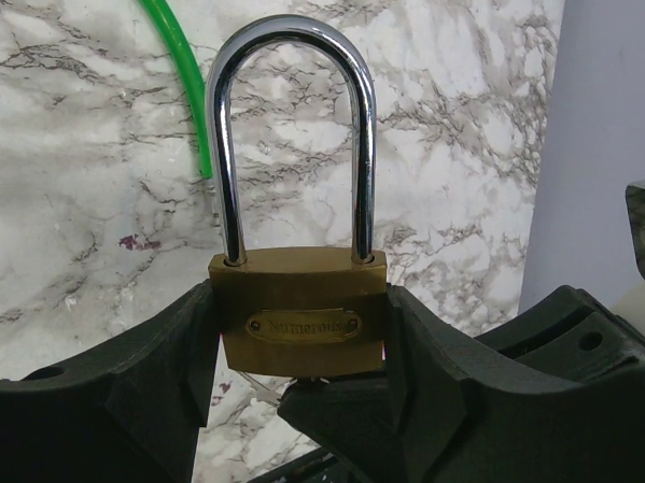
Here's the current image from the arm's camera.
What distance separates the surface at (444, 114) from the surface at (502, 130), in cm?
13.3 cm
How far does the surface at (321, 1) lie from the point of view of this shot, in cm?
32.2 cm
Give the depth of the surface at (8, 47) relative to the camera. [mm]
204 mm
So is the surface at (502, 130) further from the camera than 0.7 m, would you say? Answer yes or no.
No
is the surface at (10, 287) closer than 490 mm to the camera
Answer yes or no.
Yes
